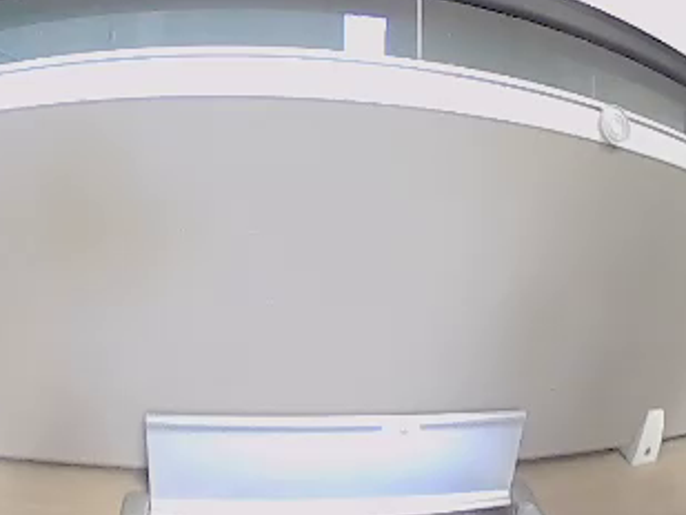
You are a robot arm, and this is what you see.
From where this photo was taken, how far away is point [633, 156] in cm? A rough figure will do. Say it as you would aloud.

Forty-six centimetres

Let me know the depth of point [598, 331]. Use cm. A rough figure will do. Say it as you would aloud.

Fifty centimetres

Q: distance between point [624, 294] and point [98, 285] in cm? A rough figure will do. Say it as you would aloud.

Forty-four centimetres

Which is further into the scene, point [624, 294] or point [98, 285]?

Point [624, 294]

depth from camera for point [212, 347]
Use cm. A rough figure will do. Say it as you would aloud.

Forty-five centimetres

